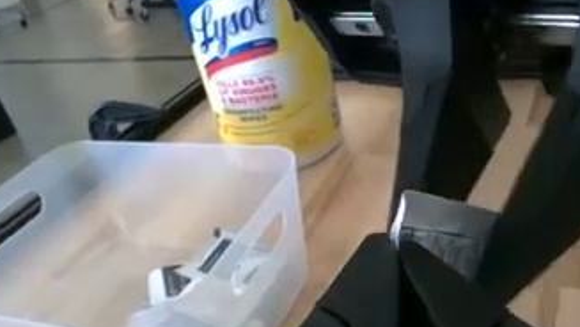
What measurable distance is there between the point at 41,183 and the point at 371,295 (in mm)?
380

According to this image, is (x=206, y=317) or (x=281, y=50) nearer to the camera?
(x=206, y=317)

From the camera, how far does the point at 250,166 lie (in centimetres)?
36.4

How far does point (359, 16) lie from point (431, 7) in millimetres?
52

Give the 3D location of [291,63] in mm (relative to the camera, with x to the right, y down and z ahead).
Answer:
(2, -77, 442)

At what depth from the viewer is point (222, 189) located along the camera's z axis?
392mm

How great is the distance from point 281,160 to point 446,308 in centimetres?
27.4

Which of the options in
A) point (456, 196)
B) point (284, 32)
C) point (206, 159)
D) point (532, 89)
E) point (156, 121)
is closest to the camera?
point (456, 196)

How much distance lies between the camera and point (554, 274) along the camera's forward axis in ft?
1.036

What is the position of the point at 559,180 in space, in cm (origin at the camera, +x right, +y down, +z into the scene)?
(5.8, 0.4, 11.9)

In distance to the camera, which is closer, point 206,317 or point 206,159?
point 206,317

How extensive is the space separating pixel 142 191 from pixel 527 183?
343mm

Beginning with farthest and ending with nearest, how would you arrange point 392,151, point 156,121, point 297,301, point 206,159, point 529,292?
point 156,121 > point 392,151 > point 206,159 > point 297,301 > point 529,292

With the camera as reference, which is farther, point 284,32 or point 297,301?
point 284,32

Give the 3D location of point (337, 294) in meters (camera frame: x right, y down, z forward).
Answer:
(0.007, 0.018, 0.081)

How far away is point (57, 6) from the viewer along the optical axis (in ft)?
17.830

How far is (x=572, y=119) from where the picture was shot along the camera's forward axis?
0.122m

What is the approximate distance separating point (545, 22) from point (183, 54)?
367.3cm

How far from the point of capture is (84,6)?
5.355 metres

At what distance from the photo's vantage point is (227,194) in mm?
395

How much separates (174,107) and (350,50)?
43.7 cm

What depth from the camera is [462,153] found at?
0.515 ft

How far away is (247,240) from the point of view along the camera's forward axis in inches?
11.23
